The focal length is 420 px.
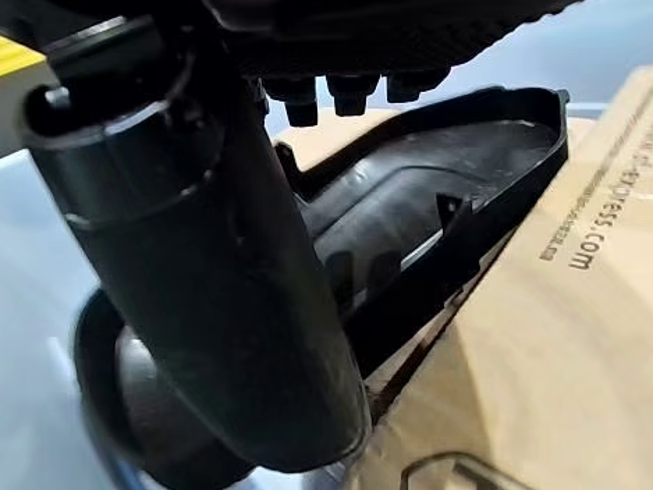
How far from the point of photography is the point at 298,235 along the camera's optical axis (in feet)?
0.21

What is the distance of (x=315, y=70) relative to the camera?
0.222 ft

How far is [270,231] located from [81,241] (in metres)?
0.03

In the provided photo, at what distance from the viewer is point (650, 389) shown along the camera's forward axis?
106 mm

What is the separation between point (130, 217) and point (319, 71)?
0.128 ft

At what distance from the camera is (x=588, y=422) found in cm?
10.3

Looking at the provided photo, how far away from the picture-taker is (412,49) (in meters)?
0.06

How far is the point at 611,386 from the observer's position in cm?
10.8

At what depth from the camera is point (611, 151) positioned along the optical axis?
0.18 meters

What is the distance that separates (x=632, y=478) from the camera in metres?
0.10

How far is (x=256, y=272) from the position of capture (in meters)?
0.06

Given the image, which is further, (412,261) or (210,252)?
(412,261)

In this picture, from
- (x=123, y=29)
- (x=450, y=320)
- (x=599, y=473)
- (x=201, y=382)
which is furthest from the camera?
(x=450, y=320)

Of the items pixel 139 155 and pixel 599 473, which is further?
pixel 599 473

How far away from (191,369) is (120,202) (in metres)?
0.03

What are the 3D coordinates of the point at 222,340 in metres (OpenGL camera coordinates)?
(-0.015, -0.014, -0.062)

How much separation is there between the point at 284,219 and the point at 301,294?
0.01m

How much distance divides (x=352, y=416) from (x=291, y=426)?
0.50 inches

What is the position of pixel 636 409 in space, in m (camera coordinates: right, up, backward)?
(0.073, -0.039, -0.104)

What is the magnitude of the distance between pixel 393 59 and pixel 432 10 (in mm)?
14

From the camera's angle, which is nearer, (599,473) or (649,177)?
(599,473)

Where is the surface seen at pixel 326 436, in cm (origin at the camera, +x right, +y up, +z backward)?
(0.0, -3.4, -7.8)

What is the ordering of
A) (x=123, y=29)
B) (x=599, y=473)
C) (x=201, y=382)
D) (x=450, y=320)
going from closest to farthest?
1. (x=123, y=29)
2. (x=201, y=382)
3. (x=599, y=473)
4. (x=450, y=320)
